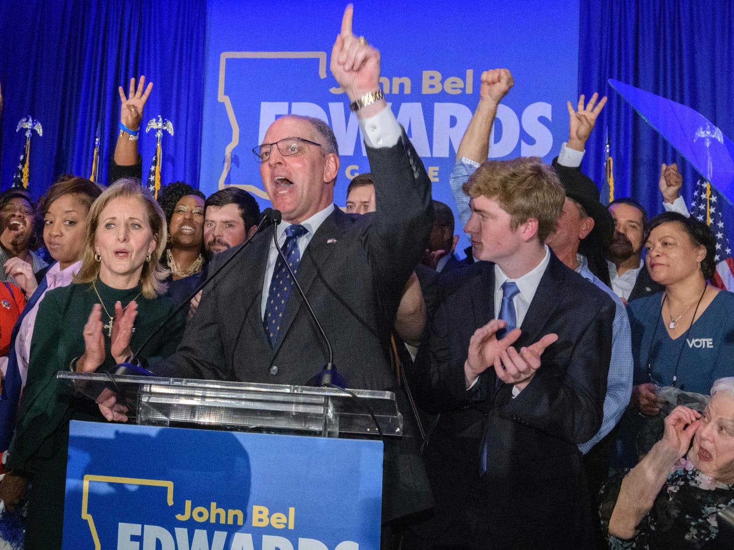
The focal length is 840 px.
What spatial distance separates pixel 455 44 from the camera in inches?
264

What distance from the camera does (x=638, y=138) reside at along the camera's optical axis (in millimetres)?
6529

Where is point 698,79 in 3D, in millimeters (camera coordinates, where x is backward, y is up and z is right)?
(-6451, 1507, 2559)

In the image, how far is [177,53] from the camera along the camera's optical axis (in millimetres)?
7319

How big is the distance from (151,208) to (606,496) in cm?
184

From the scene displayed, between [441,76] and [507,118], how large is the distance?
641 mm

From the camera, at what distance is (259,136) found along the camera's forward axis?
22.9 ft

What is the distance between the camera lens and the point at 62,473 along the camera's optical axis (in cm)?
275

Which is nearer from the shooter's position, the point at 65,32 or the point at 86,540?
the point at 86,540

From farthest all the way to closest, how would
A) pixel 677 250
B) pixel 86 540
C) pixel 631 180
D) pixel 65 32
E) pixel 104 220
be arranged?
1. pixel 65 32
2. pixel 631 180
3. pixel 677 250
4. pixel 104 220
5. pixel 86 540

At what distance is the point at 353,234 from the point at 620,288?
2.45 meters

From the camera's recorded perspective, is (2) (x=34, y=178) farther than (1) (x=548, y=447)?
Yes

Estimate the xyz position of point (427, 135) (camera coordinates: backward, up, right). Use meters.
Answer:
(-6.59, 1.10, 0.47)

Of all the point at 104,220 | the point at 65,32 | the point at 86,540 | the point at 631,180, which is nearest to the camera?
the point at 86,540

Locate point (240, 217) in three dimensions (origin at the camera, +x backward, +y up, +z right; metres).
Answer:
(-4.05, 0.28, -0.60)

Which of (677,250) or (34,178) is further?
(34,178)

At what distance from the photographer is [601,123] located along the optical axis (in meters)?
6.58

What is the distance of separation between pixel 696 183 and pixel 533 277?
4.35 meters

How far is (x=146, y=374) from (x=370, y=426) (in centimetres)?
54

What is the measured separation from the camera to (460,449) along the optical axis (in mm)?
2552

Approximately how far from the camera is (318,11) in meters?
7.00

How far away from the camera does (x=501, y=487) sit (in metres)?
2.43

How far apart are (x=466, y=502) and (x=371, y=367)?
22.3 inches
